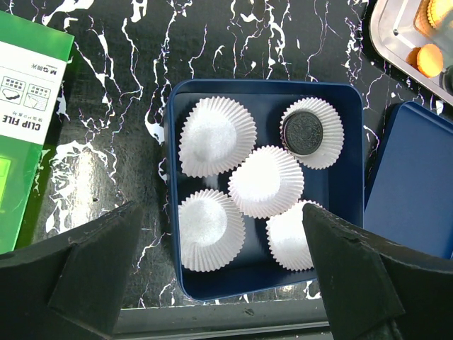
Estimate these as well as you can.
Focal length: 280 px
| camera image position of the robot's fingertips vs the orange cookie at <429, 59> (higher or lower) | Lower. |
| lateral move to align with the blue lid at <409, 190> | Right by 0.240 m. |
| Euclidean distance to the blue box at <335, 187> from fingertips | 0.199 m. |
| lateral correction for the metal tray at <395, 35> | Right by 0.208 m. |
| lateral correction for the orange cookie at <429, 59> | Right. |
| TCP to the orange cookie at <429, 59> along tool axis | 0.250 m. |
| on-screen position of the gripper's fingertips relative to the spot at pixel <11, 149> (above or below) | Below. |
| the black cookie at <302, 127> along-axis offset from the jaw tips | 0.145 m. |
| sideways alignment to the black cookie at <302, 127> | Right by 0.081 m. |
